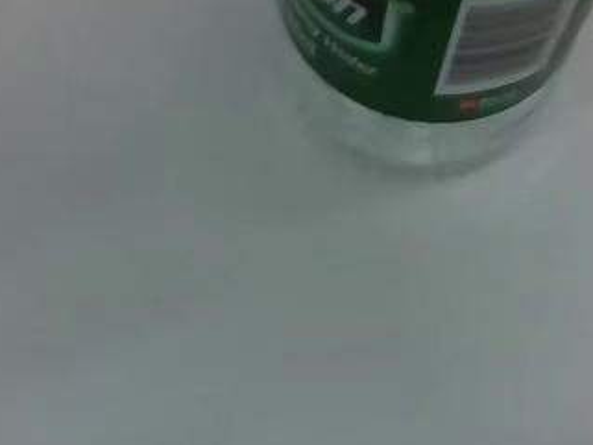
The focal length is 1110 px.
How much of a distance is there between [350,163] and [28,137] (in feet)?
0.223

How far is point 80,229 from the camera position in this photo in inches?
9.05

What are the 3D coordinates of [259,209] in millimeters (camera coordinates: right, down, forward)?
(-8, -3, 232)

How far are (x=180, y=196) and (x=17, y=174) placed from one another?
3.4 cm

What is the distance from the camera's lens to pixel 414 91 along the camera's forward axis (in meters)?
0.196

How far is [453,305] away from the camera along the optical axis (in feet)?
0.741

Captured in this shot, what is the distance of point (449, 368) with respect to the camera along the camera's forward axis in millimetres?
221

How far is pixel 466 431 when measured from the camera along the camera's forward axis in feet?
0.710

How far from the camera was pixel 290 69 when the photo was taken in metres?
0.235

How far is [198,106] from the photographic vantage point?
0.241 metres

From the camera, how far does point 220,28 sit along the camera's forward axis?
0.248m

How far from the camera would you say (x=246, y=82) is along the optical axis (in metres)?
0.243

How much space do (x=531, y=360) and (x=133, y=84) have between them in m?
0.102

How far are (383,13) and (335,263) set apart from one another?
65mm

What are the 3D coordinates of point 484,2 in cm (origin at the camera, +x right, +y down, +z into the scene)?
(2.8, -3.3, 17.0)

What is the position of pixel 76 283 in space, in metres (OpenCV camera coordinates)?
(-0.044, 0.012, 0.226)

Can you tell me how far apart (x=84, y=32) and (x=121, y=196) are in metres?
0.040
